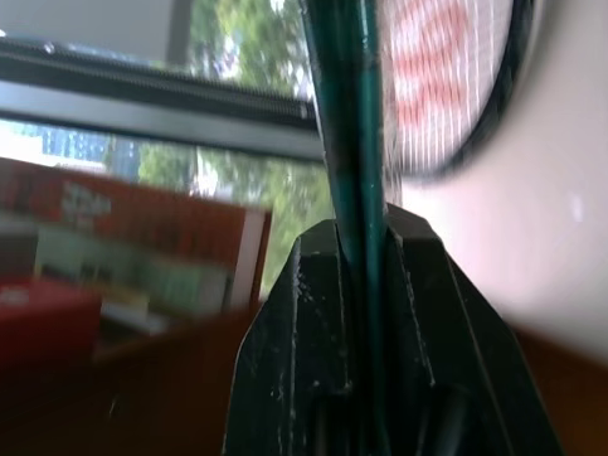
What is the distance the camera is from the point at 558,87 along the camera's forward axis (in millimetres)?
340

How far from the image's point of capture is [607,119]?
30.4 centimetres

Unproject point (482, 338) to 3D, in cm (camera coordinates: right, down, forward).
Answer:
(2.2, 1.4, 6.2)

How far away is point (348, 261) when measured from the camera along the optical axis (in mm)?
74

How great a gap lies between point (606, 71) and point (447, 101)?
15.9 cm

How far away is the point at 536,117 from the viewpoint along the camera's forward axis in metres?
0.356

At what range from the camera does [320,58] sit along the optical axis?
0.067 m

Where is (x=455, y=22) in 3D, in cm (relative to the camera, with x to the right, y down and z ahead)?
(14.0, -19.1, 44.7)

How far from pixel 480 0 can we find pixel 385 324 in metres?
0.427

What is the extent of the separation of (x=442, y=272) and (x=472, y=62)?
15.84 inches

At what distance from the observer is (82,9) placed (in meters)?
0.634

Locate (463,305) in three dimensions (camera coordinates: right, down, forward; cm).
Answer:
(2.1, 1.0, 6.5)

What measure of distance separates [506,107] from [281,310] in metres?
0.371

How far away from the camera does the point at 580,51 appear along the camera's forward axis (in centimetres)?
32.3

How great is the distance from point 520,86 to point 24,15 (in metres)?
0.598

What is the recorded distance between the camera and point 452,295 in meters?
0.065

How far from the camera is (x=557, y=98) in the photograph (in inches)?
13.40
